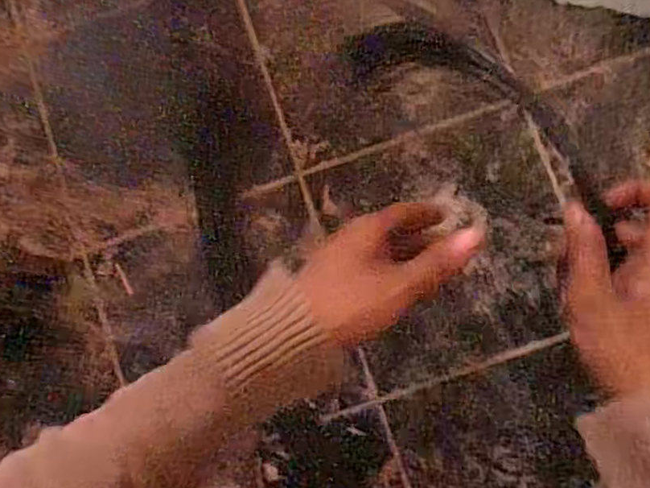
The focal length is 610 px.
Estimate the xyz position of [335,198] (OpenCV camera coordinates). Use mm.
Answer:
(9, -39, 519)

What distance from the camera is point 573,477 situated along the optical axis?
1.591 feet

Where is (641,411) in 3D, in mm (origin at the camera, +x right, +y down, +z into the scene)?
(168, 88, 324)

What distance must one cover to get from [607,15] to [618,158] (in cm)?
12.2

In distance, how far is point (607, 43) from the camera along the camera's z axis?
50.0 centimetres

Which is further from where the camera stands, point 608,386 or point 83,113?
point 83,113

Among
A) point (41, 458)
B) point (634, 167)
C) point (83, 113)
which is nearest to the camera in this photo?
point (41, 458)

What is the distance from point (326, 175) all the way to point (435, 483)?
0.878 ft

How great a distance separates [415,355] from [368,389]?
4.7cm

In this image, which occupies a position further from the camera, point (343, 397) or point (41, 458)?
point (343, 397)

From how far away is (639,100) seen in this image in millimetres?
497

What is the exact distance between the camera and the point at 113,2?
1.799 ft

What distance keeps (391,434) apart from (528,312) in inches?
5.90

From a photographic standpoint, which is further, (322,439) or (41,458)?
(322,439)

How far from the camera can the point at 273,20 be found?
530mm

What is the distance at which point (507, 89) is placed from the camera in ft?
1.677

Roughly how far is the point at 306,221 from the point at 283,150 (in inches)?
2.56

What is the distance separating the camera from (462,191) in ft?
1.681

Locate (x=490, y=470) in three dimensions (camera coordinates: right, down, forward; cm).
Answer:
(13.4, 18.2, 50.0)

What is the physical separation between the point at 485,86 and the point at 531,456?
30.5 centimetres

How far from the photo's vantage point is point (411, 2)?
518 millimetres

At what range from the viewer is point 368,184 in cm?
51.8

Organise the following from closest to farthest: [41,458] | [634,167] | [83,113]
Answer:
1. [41,458]
2. [634,167]
3. [83,113]
